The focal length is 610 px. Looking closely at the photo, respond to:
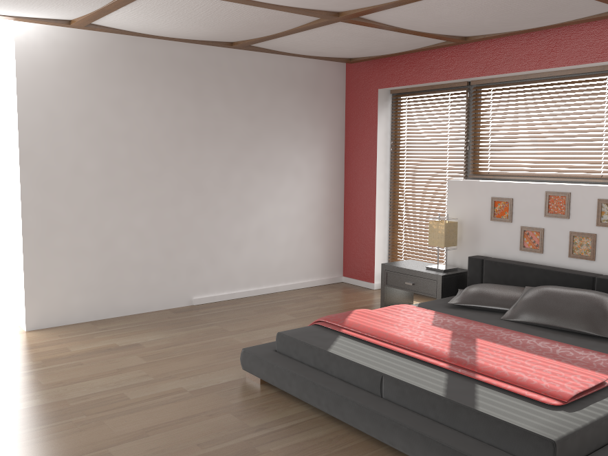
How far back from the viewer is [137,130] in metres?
5.25

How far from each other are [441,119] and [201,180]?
2.40 meters

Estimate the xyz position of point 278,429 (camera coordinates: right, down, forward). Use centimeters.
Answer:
(-13, 104, 316)

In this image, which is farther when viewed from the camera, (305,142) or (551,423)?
(305,142)

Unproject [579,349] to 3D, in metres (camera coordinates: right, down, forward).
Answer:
(1.51, 0.66, 3.41)

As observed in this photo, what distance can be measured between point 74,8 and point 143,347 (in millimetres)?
2390

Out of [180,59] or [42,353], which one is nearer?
[42,353]

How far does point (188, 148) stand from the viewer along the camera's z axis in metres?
5.57

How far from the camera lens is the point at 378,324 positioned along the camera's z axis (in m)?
3.84

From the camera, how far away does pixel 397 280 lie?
553 centimetres

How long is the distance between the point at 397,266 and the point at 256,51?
248 centimetres

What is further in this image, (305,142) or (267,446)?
(305,142)

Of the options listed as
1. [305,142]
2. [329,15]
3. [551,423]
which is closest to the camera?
[551,423]

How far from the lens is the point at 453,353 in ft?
10.8

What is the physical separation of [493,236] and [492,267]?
0.32 m

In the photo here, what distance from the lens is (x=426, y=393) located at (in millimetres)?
2897

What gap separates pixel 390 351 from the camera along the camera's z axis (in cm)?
346

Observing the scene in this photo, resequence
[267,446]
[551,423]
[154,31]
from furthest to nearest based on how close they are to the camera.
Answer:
[154,31]
[267,446]
[551,423]

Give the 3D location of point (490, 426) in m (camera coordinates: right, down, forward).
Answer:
(0.79, 0.84, 2.62)

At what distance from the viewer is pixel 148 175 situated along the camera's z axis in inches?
211

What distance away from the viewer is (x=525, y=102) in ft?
17.1

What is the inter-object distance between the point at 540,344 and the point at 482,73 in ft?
8.85

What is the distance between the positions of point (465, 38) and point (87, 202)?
3.43 meters
